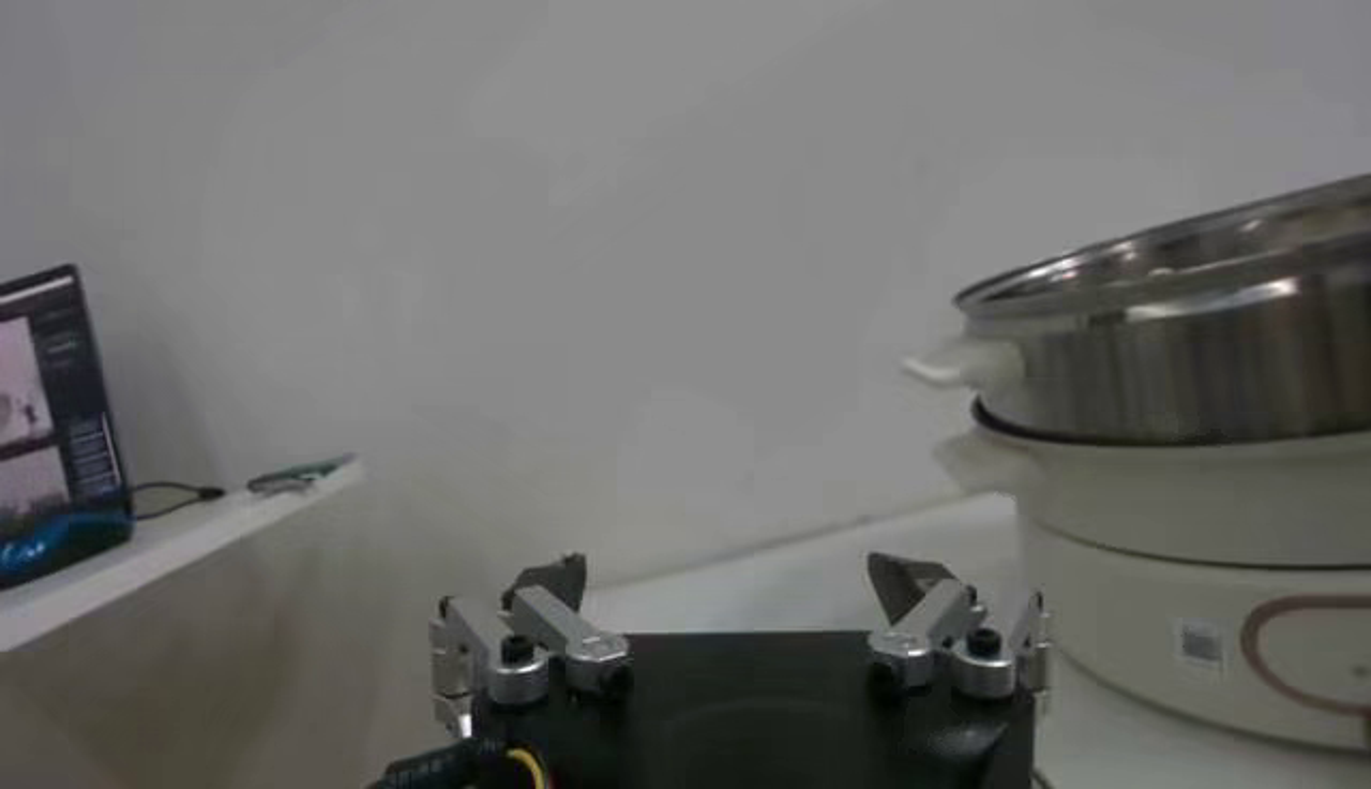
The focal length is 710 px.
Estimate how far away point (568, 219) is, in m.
0.698
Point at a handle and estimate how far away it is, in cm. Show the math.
Location: (973, 363)
Opposite edges: (910, 358), (1023, 369)
Span in the image = sqrt((1023 - 910)^2 + (369 - 358)^2) = 114 px
Physical span ≈ 6.5 cm
Distance from the camera = focal length * physical span / span in the image = 710 * 6.5 / 114 = 40.5 cm
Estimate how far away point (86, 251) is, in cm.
75.2
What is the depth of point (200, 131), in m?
0.719
